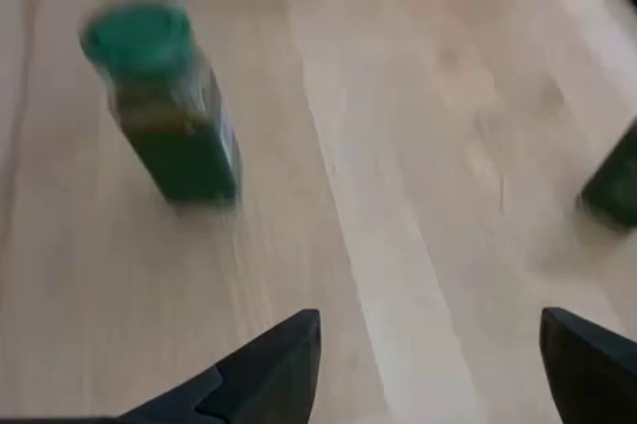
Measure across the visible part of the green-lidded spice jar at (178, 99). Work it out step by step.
Actual size ≈ 4.7 cm
Opposite edges: (120, 126), (214, 84)
Size in the image = √((214 − 120)² + (126 − 84)²) = 103 px
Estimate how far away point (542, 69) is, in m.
0.347
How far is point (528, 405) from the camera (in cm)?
22.8
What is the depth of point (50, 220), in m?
0.259
